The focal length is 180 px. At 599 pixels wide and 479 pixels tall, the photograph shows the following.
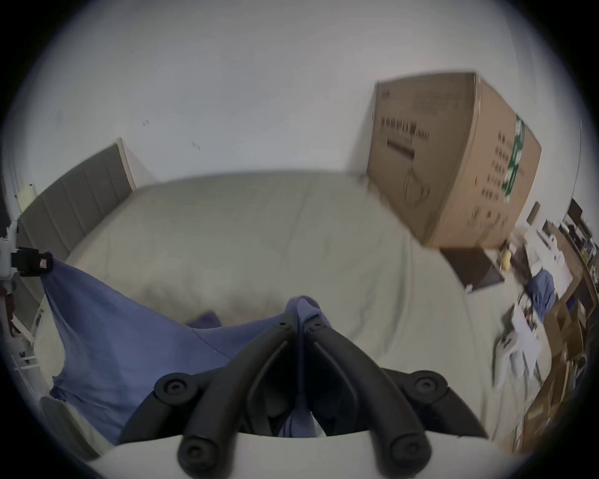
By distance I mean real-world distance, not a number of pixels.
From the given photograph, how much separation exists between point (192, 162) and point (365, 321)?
106.4 centimetres

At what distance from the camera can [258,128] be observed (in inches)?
29.27

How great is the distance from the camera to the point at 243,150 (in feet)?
2.66

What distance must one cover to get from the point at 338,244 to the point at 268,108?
0.72 meters

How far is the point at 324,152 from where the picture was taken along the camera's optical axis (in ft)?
2.73

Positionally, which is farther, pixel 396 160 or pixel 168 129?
pixel 168 129

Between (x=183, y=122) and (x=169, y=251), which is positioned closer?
(x=169, y=251)

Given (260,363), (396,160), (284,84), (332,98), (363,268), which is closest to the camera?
(260,363)

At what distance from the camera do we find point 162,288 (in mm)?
304

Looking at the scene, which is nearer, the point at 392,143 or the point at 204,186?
the point at 392,143

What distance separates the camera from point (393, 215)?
551mm

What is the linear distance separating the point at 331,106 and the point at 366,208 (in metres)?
0.54

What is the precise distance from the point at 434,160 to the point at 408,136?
16.7 cm

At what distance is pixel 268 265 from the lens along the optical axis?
1.225 feet

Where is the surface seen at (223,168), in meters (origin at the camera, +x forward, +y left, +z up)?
(0.862, 0.411, 0.388)

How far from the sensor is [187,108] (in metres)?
0.62

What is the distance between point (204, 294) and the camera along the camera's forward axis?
1.011 ft

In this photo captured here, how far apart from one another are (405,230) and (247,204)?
52.1 cm

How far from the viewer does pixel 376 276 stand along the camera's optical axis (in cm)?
35.3

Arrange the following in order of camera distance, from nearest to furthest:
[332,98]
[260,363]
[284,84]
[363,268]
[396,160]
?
[260,363], [363,268], [396,160], [284,84], [332,98]

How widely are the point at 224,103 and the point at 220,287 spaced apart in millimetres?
845

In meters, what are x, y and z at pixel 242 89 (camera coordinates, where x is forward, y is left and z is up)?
(0.605, 0.263, 0.704)

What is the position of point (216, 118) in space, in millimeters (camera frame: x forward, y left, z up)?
(688, 410, 600)
